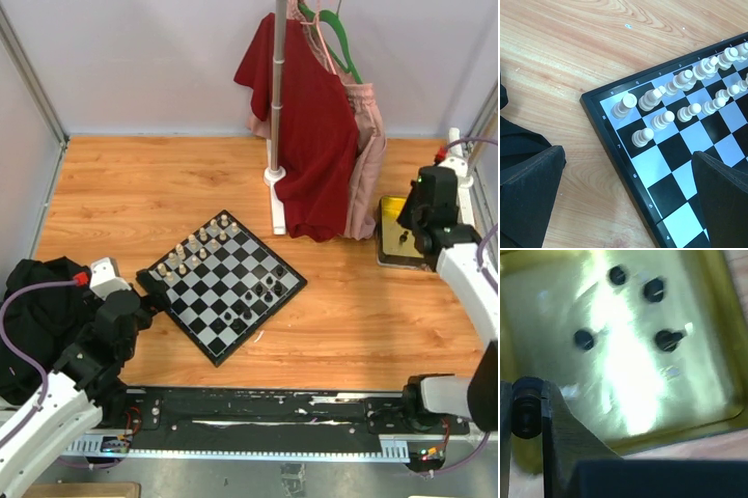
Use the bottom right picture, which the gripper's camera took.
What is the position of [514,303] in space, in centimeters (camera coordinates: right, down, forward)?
(-8.8, -5.6, 29.9)

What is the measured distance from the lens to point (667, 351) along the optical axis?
1.004 feet

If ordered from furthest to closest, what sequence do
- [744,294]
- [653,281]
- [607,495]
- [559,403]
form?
[744,294] → [653,281] → [559,403] → [607,495]

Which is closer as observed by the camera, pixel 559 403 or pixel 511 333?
pixel 559 403

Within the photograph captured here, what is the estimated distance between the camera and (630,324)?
0.306 meters

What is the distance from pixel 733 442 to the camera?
0.314 m

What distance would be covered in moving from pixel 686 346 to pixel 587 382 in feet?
0.260

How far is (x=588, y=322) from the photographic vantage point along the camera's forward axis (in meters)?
0.304

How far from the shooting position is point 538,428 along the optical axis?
0.444ft

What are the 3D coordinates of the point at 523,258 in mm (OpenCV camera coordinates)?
(-81, -94, 301)

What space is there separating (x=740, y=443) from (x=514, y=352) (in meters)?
0.183

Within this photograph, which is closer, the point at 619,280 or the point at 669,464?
the point at 669,464

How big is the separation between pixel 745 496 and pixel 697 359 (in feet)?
0.915

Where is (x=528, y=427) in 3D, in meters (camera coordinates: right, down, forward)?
(-0.034, 0.019, 0.135)

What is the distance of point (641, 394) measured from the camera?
1.002 feet

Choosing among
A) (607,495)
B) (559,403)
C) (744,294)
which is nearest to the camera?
(607,495)

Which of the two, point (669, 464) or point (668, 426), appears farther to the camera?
point (668, 426)

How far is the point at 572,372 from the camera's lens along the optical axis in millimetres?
302

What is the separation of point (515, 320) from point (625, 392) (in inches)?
4.06

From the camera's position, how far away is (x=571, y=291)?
30.3 cm

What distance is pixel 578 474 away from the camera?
36 mm

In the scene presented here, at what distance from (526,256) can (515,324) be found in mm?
56

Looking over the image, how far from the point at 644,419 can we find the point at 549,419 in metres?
0.208
